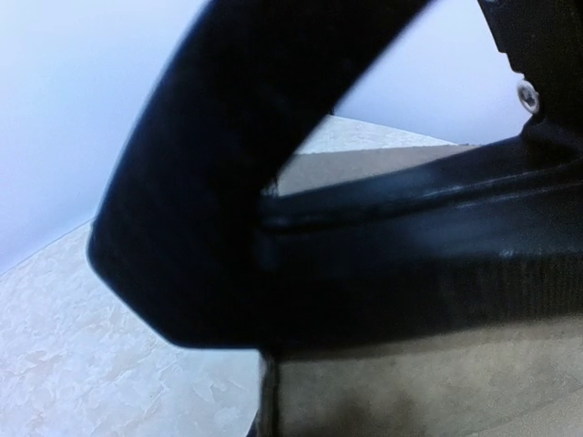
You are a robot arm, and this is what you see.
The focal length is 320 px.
Question: How far off is the surface at (50, 40) from whoever took this picture? Roughly is fine. Answer in a sentence.
Answer: Looking through the camera, the surface at (50, 40) is about 0.30m away.

Question: Now find how far the surface at (58, 70) is from the surface at (72, 199). Roughly is fine. Answer in a sentence.
Answer: The Euclidean distance from the surface at (72, 199) to the surface at (58, 70) measures 0.20m.

Question: Is the surface at (160, 29) more than 0.3m from where the picture was taken?
Answer: Yep

Question: Say the depth of the surface at (58, 70). Roughly is fine. Answer in a sentence.
Answer: The camera's distance to the surface at (58, 70) comes out to 0.33m.

Question: What's the extra depth of the surface at (55, 216) beyond the surface at (242, 416)? Roughly is fine. Answer in a sentence.
Answer: The depth of the surface at (55, 216) exceeds that of the surface at (242, 416) by 0.22m.

Question: I want the one farther from the camera, the surface at (72, 199) or the surface at (92, 391). Answer in a sentence.
Answer: Between the surface at (72, 199) and the surface at (92, 391), the more distant from the lens is the surface at (72, 199).

